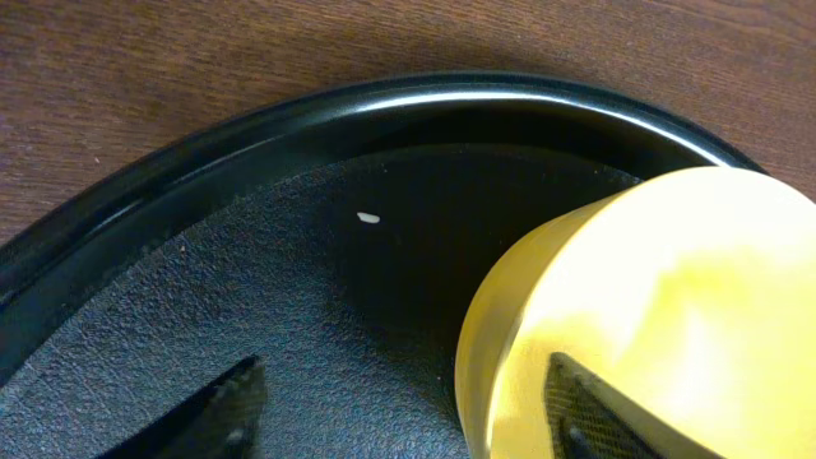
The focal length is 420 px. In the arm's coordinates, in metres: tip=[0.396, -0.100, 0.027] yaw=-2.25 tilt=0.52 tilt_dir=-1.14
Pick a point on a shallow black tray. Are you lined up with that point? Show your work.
Shallow black tray: at (301, 286)
Where the gripper would land: (378, 340)
Gap right in the picture ≈ -0.023 m
Gap up in the picture ≈ 0.017 m
Picture right, in the arm's axes = (cos(yaw), sin(yaw)) = (cos(-2.25), sin(-2.25)) = (-0.628, -0.778)
Picture up, in the arm's axes = (-sin(yaw), cos(yaw)) = (0.778, -0.628)
Move = gap right × picture right + gap up × picture up = -0.023 × (-0.628, -0.778) + 0.017 × (0.778, -0.628) = (0.028, 0.007) m
Target = tip + move = (0.396, -0.100) + (0.028, 0.007) = (0.424, -0.093) m
Distance to move = √(0.028² + 0.007²) = 0.029 m
Lined up (within 0.02 m)? 0.029 ≥ 0.02, so no
